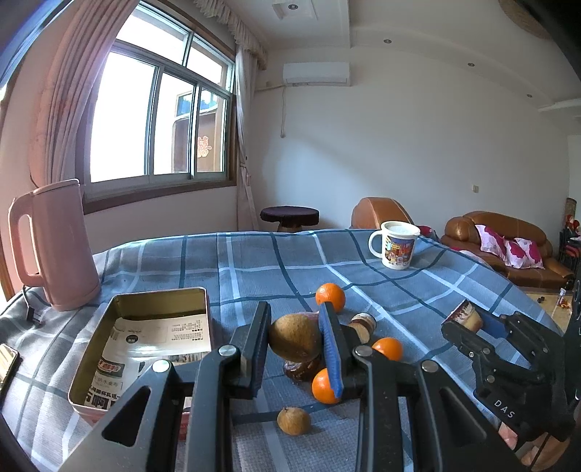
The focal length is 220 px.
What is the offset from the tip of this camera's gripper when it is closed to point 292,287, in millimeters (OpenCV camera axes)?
(0, 33, 275)

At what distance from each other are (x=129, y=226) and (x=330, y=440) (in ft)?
4.712

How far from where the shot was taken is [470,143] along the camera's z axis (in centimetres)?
190.3

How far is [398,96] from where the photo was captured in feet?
6.472

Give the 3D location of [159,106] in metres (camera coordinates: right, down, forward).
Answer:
(-0.995, -1.083, 1.194)

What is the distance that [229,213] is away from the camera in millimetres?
2402

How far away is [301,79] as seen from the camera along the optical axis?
6.741 feet

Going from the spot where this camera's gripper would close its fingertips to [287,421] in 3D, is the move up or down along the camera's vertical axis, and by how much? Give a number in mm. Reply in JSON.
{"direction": "down", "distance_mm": 102}

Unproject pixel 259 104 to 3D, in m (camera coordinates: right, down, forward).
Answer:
(-0.423, -1.851, 2.365)

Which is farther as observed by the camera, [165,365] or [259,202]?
[259,202]

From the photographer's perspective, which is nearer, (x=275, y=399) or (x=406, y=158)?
(x=275, y=399)

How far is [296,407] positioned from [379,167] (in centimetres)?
263.1

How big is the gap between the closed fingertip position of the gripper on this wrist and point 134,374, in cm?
21.0

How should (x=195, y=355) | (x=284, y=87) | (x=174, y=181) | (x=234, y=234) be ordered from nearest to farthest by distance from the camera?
(x=195, y=355), (x=234, y=234), (x=174, y=181), (x=284, y=87)

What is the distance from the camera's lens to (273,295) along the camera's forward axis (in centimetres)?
37.0

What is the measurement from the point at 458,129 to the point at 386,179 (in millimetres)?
1262

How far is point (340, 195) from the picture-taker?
2.541m

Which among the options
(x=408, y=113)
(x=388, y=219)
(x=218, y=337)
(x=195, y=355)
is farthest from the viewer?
(x=408, y=113)

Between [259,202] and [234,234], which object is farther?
[259,202]

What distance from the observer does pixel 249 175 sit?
2510 mm

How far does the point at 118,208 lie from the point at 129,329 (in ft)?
3.698

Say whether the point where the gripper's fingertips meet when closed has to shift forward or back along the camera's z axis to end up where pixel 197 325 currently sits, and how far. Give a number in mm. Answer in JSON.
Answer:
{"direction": "forward", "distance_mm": 148}

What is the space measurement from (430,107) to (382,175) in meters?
1.158

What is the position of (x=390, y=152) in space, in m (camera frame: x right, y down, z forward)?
(1.135, -1.132, 2.235)

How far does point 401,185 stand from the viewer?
7.636ft

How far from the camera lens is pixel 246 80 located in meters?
1.896

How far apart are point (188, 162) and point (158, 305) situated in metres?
1.828
